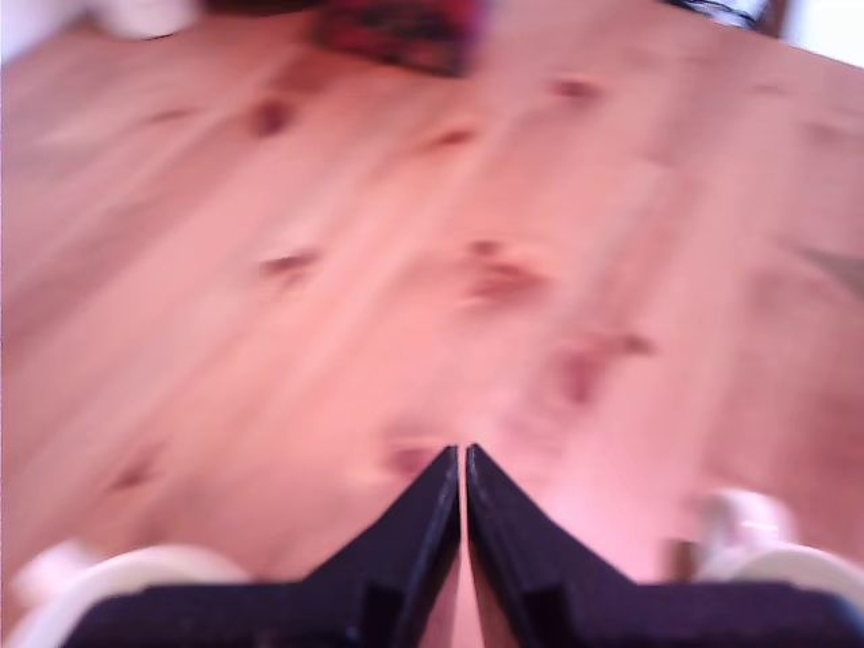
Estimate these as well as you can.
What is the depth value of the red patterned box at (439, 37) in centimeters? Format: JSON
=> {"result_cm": 45.5}
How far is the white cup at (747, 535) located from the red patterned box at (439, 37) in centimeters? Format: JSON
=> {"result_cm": 38.8}
